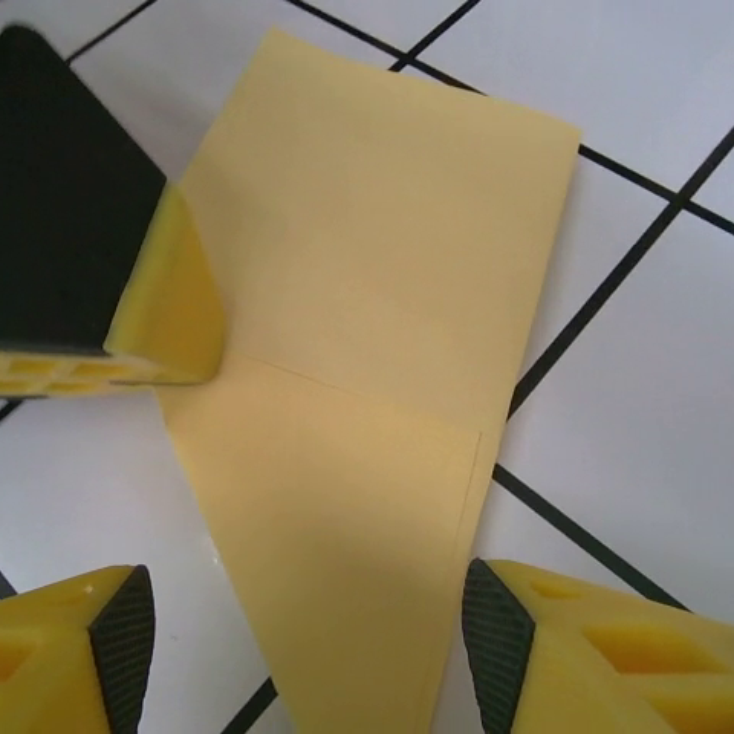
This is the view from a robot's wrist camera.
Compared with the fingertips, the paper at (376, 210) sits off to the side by 21 mm right.
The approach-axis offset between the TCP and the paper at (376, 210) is 110 mm.
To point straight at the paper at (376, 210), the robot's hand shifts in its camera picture up.
